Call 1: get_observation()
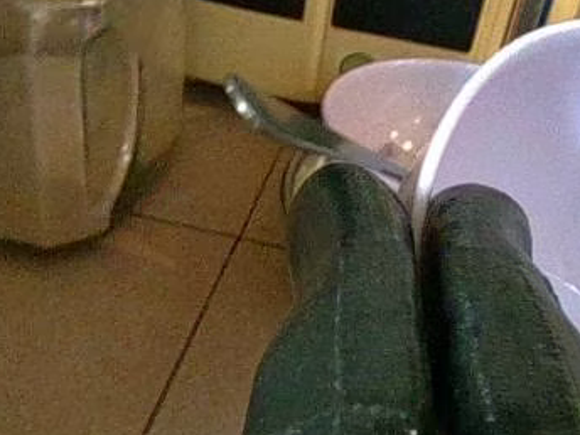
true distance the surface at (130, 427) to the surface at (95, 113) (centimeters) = 10.5
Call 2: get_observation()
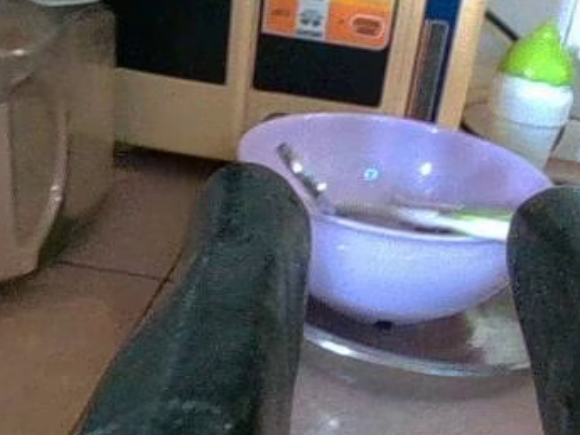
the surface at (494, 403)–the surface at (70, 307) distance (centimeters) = 17.6
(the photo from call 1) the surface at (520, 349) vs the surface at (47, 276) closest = surface at (520, 349)
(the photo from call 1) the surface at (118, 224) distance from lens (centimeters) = 29.6
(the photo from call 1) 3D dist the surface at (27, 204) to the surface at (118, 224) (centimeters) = 5.0
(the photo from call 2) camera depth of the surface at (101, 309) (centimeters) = 29.4
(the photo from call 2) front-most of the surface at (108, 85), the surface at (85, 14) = surface at (85, 14)
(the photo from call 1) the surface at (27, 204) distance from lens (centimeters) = 25.2
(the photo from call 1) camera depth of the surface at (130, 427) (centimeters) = 22.0
